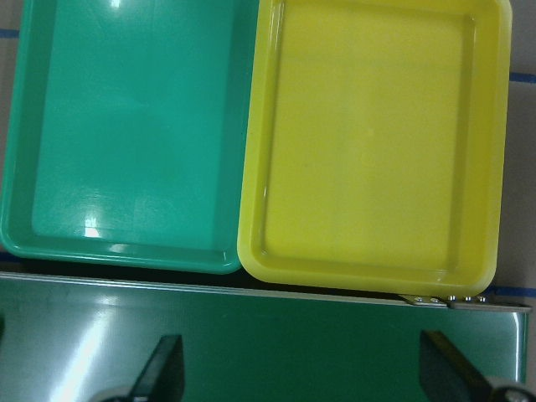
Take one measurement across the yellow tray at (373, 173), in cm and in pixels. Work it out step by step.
Real size ≈ 25.9 cm
Opposite edges: (248, 133), (503, 149)
Apparent size = √((503 − 248)² + (149 − 133)²) = 256 px
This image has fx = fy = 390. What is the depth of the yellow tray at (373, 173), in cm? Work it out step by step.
Depth = focal length × real size ÷ apparent size = 390 × 25.9 ÷ 256 = 39.5 cm
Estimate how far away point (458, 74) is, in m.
0.424
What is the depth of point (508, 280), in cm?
42.2
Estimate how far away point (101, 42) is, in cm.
41.4
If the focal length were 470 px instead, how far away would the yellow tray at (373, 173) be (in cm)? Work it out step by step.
Depth = focal length × real size ÷ apparent size = 470 × 25.9 ÷ 256 = 47.6 cm
